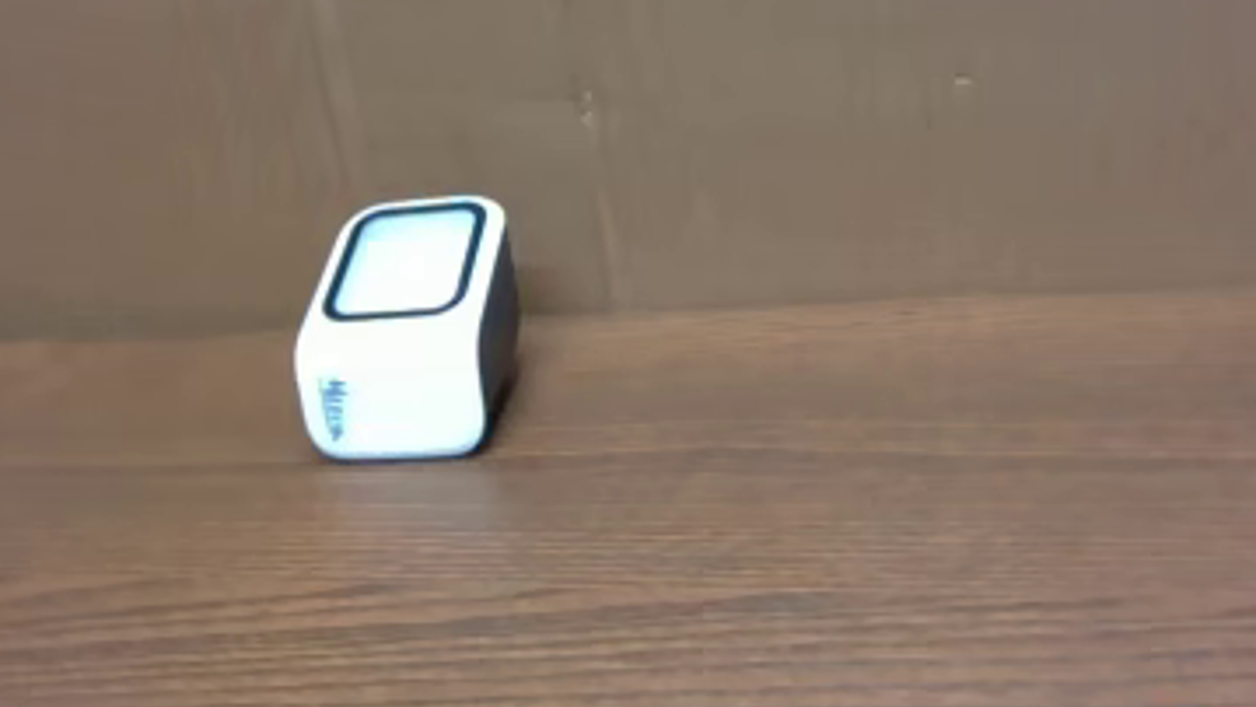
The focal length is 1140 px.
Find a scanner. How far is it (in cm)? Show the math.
Pixel: (407, 330)
Edges: (302, 329), (516, 329)
Size in the image = 516 - 302 = 214 px
Real size ≈ 10.3 cm
Depth = focal length × real size / size in the image = 1140 × 10.3 / 214 = 54.9 cm
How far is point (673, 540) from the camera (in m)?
0.450
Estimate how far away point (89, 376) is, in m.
0.698
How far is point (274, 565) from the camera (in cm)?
47.6
